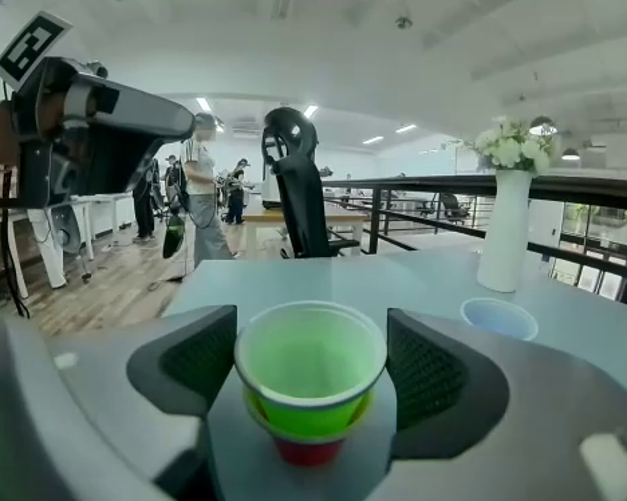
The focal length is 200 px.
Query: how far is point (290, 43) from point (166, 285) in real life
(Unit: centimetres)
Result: Best guess: 347.4 centimetres.
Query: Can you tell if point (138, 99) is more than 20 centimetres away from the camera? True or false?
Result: false
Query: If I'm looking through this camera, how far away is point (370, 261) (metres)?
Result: I'd say 0.518 metres.
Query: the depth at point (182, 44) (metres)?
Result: It's 1.648 metres away.
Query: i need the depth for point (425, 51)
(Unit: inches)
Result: 87.9 inches.
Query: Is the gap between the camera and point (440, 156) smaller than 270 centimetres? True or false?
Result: false
